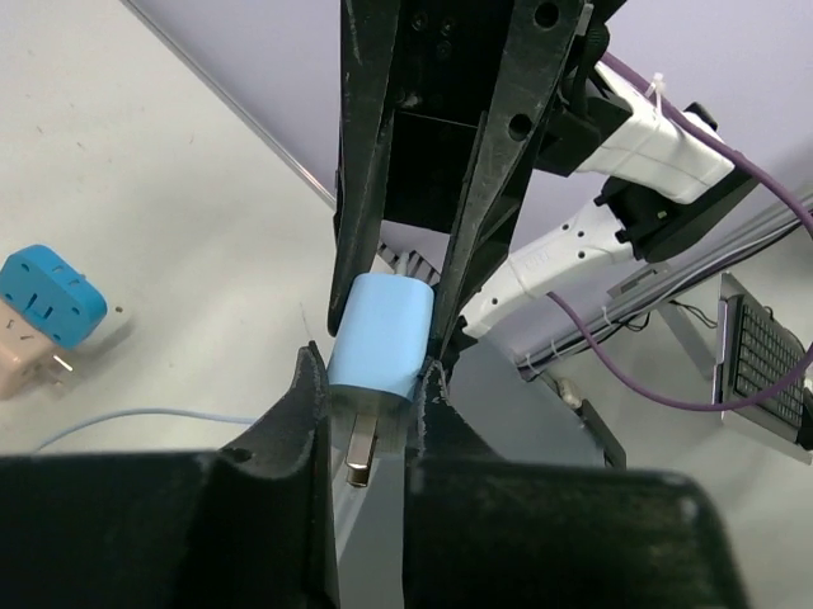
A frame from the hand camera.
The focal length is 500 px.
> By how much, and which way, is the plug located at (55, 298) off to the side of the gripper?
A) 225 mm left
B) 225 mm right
A
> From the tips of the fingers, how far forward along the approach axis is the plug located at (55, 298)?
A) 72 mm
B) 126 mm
B
